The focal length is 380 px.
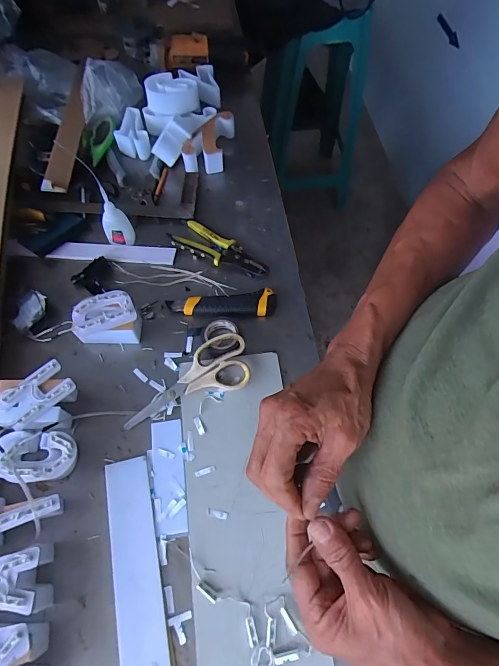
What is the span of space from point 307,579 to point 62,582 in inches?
11.95

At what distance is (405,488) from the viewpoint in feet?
0.867

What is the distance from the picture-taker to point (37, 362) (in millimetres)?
550

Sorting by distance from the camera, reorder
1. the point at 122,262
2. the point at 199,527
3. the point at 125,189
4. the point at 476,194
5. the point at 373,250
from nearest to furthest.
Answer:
1. the point at 476,194
2. the point at 199,527
3. the point at 122,262
4. the point at 125,189
5. the point at 373,250

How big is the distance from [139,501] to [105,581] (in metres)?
0.087

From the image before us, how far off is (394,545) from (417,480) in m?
0.058

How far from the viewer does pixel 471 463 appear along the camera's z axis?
0.235 m

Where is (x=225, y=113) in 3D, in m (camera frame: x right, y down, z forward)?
(-0.045, -0.409, 0.708)

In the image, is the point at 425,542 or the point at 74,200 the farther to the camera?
the point at 74,200

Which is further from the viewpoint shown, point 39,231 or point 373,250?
point 373,250

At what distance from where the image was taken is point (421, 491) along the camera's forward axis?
0.840 ft

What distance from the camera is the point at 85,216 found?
643mm

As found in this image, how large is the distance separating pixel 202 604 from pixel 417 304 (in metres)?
0.377

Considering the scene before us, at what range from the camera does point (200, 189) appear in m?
0.680

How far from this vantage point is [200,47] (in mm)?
781

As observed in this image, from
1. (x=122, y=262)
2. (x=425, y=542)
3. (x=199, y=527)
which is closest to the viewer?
(x=425, y=542)

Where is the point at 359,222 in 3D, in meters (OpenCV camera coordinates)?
(0.468, -0.468, 1.609)

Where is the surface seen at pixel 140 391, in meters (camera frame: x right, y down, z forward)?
(-0.149, 0.080, 0.520)

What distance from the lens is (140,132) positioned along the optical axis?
2.270 ft

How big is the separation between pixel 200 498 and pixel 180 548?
2.22 inches

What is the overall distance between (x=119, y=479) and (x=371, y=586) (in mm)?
313

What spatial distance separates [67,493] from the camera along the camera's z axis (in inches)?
18.38

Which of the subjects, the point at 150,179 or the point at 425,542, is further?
the point at 150,179
